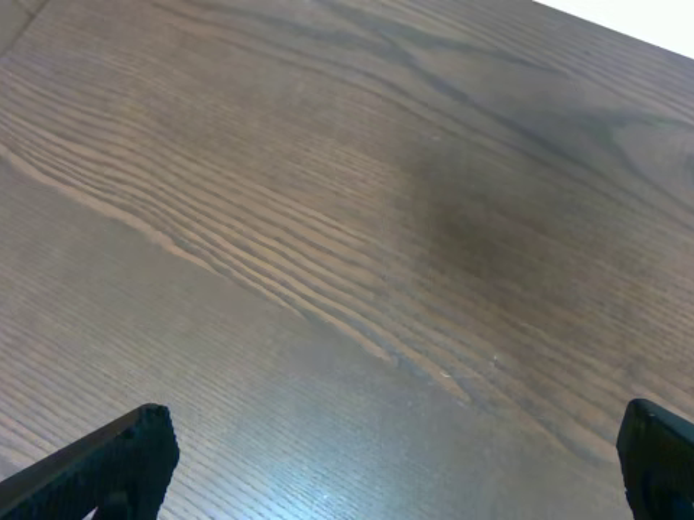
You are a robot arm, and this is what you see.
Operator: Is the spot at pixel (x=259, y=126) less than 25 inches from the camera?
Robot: yes
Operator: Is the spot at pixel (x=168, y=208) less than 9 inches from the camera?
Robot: no
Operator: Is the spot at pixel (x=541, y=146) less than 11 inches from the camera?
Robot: no
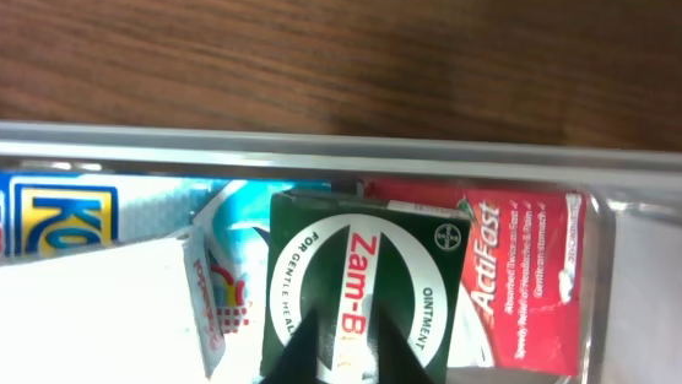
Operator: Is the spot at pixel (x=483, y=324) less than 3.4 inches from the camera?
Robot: no
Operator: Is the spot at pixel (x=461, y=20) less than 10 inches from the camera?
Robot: yes
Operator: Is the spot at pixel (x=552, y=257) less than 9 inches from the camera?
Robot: yes
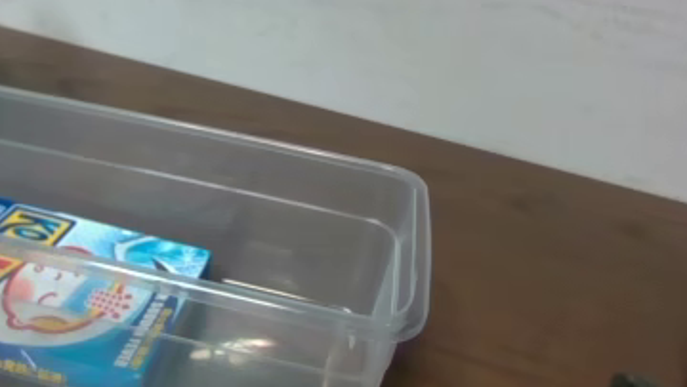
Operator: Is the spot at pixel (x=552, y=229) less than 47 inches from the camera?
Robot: yes
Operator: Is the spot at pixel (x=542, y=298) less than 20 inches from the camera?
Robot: yes
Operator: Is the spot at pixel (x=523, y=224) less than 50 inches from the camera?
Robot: yes
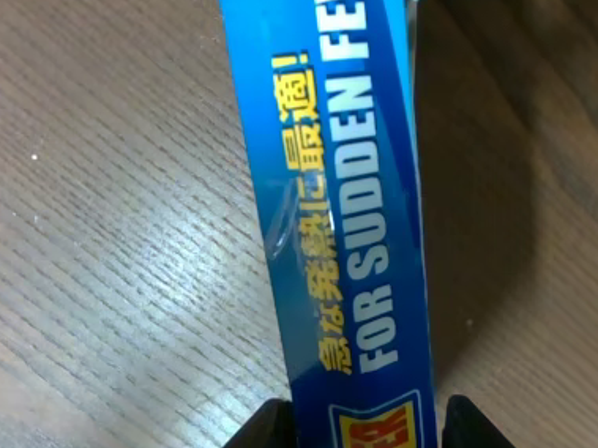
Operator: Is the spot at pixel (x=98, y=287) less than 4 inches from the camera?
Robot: no
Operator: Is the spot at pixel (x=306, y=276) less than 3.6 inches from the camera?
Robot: yes
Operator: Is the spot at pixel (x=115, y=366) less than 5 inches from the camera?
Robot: no
